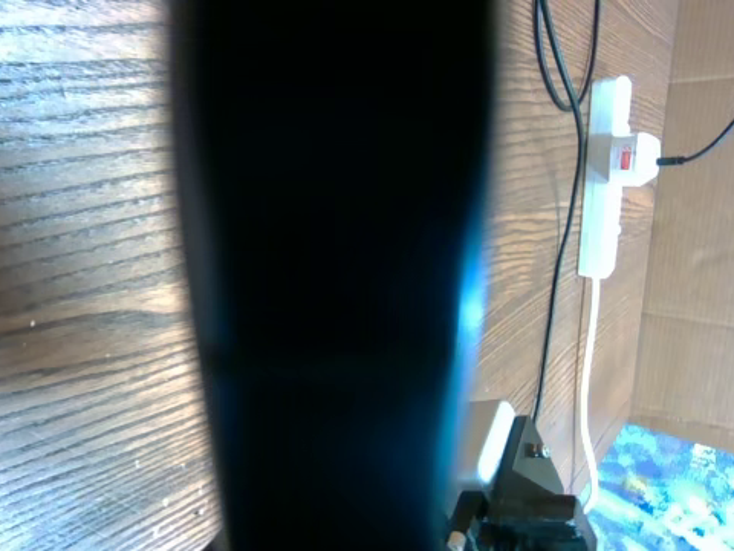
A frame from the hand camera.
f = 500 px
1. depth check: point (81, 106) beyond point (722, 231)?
No.
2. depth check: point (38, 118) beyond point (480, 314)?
No.
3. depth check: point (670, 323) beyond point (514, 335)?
Yes.
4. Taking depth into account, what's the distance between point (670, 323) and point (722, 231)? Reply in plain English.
Point (670, 323) and point (722, 231) are 16.8 centimeters apart.
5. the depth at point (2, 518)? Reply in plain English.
Point (2, 518) lies at roughly 14.2 centimeters from the camera.
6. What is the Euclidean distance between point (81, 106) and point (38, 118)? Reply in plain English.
As the crow flies, point (81, 106) to point (38, 118) is 1.3 centimeters.
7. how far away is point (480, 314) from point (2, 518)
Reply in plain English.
distance from point (2, 518) to point (480, 314) is roughly 30.9 centimeters
